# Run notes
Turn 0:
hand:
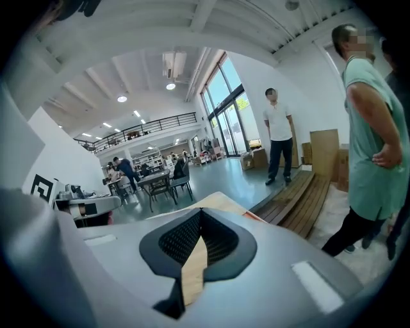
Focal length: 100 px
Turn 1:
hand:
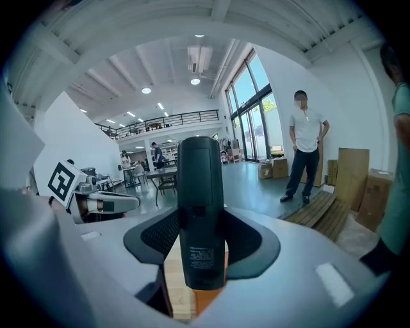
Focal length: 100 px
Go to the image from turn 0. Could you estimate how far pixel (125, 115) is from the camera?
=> approx. 456 centimetres
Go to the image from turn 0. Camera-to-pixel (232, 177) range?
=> approx. 238 centimetres
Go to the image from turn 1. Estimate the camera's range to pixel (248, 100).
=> approx. 323 centimetres
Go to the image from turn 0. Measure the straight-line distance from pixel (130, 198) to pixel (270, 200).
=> approx. 393 centimetres
